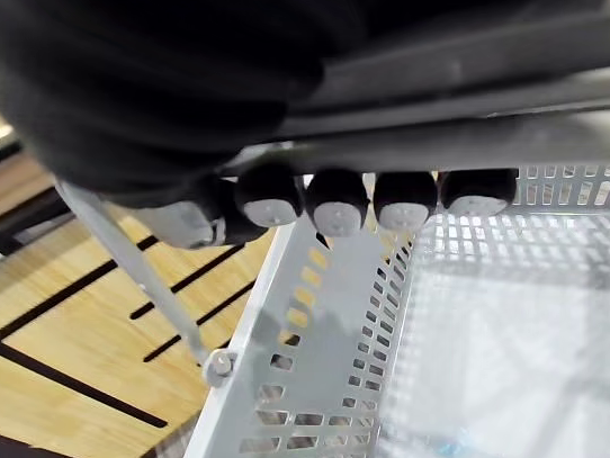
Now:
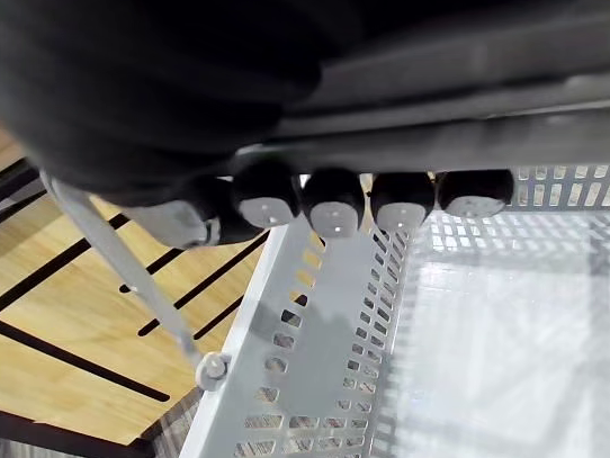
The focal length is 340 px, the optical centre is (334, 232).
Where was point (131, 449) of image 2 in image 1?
out of view
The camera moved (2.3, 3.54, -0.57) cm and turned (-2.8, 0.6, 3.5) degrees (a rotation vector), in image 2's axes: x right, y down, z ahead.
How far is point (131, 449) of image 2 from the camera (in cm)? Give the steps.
In image 1: out of view, so can't triangulate
Estimated depth ≈ 81.6 cm
